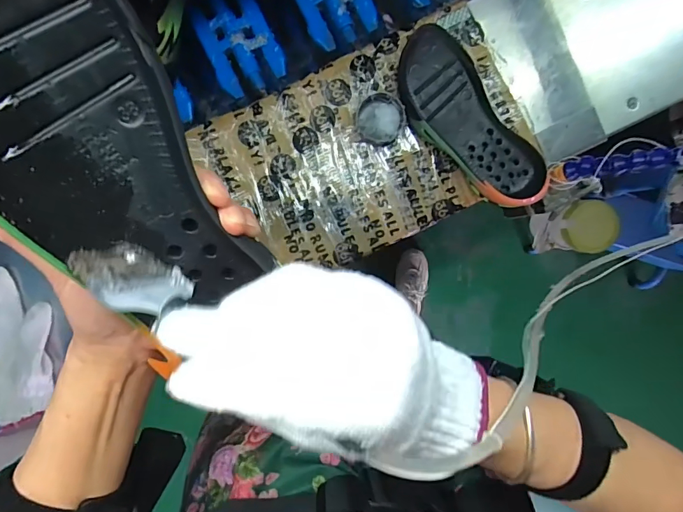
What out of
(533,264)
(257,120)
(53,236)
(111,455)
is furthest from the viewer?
(533,264)

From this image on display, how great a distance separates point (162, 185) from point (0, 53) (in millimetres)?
79

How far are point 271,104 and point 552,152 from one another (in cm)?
37.1

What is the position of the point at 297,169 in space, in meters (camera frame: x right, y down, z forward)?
(-0.057, -0.113, 0.554)

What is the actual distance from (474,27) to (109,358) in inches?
21.88

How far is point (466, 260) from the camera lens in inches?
50.60

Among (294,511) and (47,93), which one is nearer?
(47,93)

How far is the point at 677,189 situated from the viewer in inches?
32.17

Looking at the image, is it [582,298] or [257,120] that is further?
[582,298]

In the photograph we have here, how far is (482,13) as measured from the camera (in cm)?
55.1

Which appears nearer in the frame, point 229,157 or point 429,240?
point 229,157

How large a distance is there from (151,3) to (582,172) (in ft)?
1.788

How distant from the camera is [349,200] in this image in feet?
1.828

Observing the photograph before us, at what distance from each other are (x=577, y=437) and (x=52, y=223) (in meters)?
0.311

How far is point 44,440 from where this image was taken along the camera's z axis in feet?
0.830

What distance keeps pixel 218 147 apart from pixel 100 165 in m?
0.356

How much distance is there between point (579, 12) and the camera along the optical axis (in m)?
1.164

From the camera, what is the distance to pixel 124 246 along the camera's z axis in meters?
0.221

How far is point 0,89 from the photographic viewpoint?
0.178 m

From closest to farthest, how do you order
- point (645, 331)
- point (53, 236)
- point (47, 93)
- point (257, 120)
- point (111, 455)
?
1. point (47, 93)
2. point (53, 236)
3. point (111, 455)
4. point (257, 120)
5. point (645, 331)

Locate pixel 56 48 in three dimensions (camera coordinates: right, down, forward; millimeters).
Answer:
(-119, -87, 177)

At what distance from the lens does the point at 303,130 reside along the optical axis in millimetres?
549

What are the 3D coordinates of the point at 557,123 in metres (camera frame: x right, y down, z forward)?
(0.293, -0.180, 0.576)
